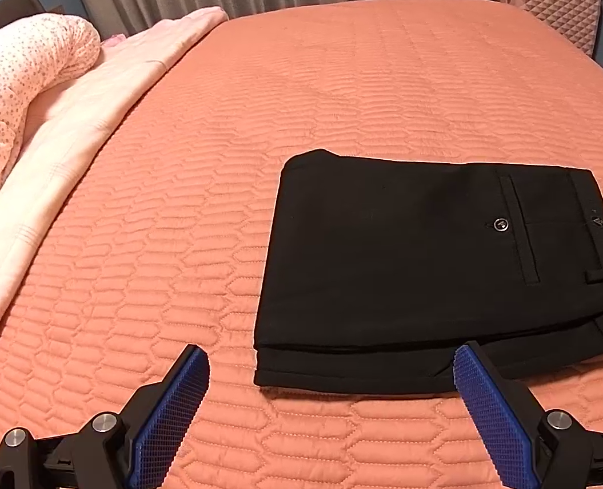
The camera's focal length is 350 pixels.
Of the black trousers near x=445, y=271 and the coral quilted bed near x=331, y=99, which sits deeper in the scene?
coral quilted bed

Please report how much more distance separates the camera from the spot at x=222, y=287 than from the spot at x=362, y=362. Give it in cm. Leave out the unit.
9.5

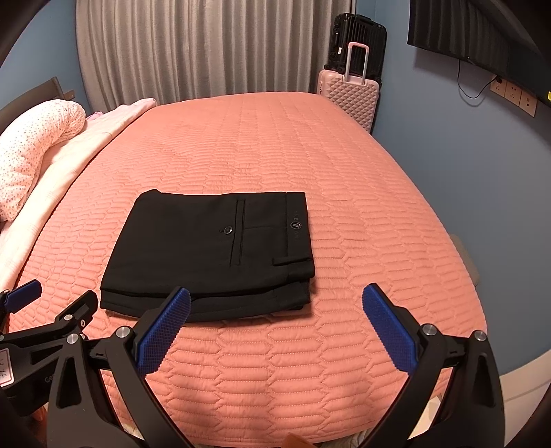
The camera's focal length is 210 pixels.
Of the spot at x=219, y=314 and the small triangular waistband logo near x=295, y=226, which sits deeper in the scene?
small triangular waistband logo near x=295, y=226

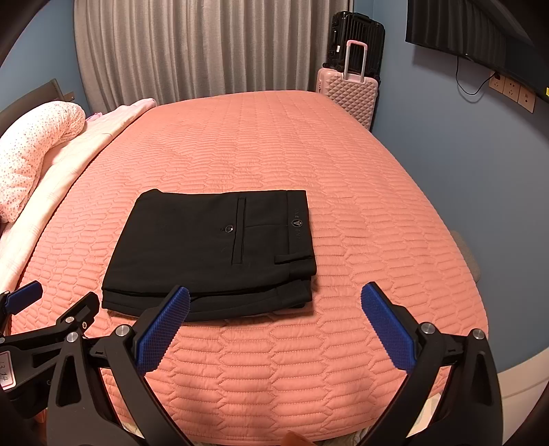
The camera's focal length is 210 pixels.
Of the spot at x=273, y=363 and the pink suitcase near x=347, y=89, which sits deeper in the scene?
pink suitcase near x=347, y=89

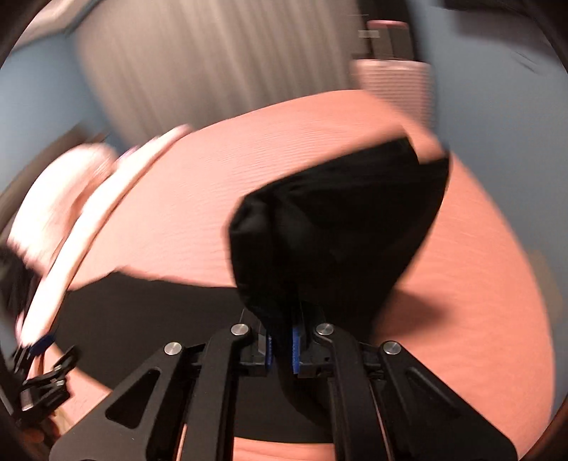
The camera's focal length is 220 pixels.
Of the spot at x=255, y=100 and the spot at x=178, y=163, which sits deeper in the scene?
spot at x=255, y=100

